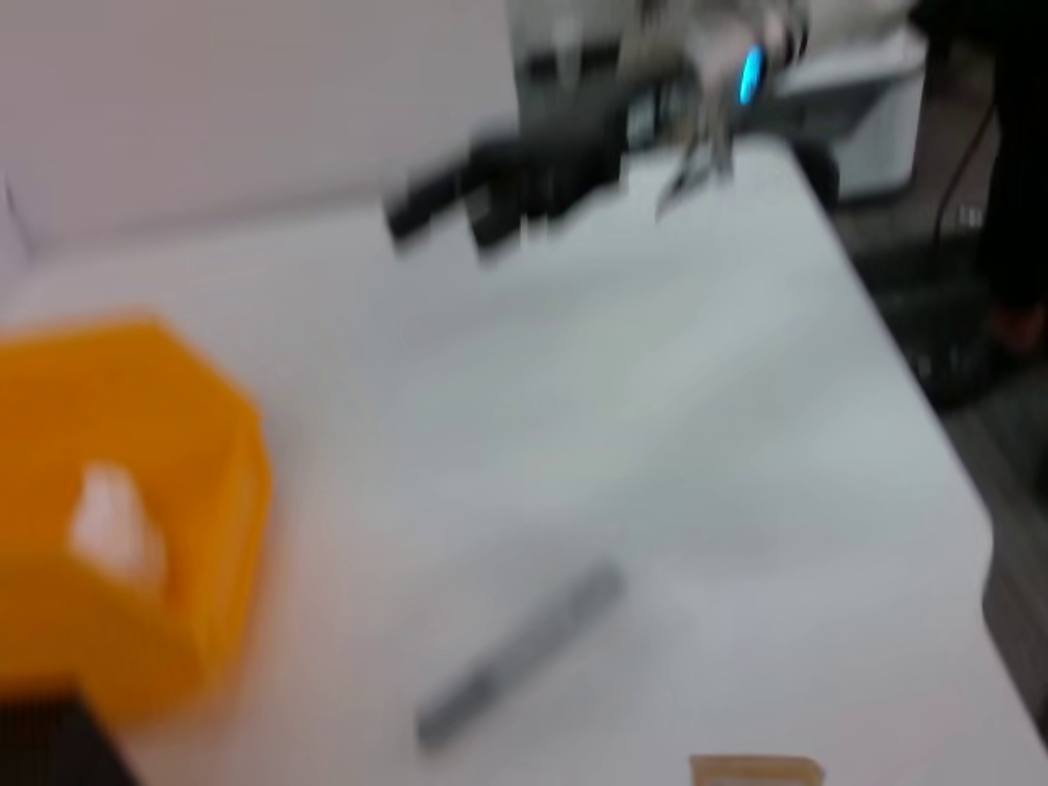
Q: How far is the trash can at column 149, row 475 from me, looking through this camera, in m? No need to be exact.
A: approx. 0.51 meters
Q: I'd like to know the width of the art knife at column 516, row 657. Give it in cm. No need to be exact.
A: approx. 2 centimeters
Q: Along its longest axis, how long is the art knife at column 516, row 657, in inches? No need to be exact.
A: approx. 5 inches
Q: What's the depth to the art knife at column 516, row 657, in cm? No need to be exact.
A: approx. 44 centimeters
